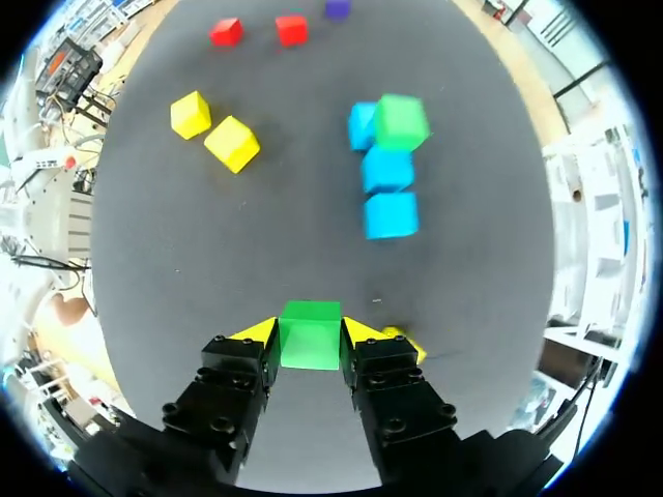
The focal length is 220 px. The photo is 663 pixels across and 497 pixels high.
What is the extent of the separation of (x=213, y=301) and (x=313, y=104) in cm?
20.3

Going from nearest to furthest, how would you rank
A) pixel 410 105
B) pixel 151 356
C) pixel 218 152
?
pixel 410 105, pixel 218 152, pixel 151 356

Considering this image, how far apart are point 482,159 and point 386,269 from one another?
16.8 centimetres

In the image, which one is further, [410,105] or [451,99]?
[451,99]

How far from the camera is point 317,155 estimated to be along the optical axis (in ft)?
0.579

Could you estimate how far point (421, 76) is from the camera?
0.178 meters

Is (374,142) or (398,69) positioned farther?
(398,69)

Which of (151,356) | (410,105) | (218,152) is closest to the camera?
(410,105)

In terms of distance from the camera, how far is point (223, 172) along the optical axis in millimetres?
176

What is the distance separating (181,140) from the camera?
17.6 centimetres

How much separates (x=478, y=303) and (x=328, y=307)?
7.05 inches

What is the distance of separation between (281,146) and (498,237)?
9.54 inches

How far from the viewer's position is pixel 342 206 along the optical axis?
17.6 cm

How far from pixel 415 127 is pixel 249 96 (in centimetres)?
16.1

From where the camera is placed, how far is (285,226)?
0.577ft

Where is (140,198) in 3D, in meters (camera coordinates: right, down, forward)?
(-0.189, -0.046, 0.175)

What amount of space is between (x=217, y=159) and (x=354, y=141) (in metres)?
0.123

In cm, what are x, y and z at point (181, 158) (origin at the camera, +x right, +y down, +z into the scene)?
(-13.4, -8.1, 17.6)

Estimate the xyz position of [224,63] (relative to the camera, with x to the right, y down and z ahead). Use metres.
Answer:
(-0.110, -0.210, 0.177)

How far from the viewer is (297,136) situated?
0.579ft

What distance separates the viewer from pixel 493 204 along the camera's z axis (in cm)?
17.8

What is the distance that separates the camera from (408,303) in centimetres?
17.7

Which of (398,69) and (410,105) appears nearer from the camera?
(410,105)
